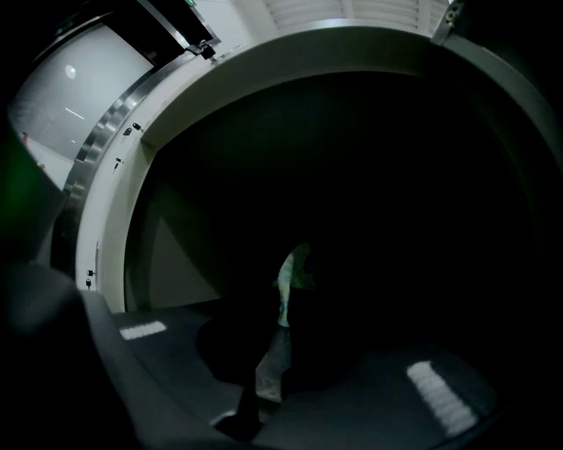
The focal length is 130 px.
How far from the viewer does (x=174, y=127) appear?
0.242ft

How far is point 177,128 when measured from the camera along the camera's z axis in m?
0.075

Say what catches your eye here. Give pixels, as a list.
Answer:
- thin green-and-white packet (295, 273)
